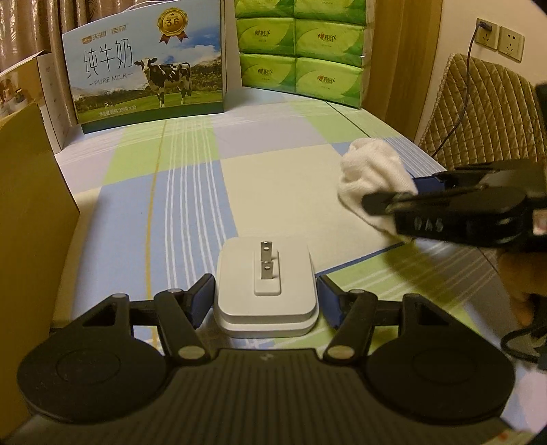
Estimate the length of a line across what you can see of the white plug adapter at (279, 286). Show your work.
Physical span ≈ 5.5 cm
Opposite edges: (216, 287), (315, 286)
Apparent span = √((315 − 216)² + (287 − 286)²) = 99 px
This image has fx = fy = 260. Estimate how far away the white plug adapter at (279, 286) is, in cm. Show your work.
Distance = focal length × physical span ÷ apparent span = 260 × 5.5 ÷ 99 = 14.4 cm
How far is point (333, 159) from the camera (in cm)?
29.6
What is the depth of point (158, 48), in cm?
30.0
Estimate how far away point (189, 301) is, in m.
0.103
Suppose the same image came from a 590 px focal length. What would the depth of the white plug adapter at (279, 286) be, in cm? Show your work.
Distance = focal length × physical span ÷ apparent span = 590 × 5.5 ÷ 99 = 32.8 cm
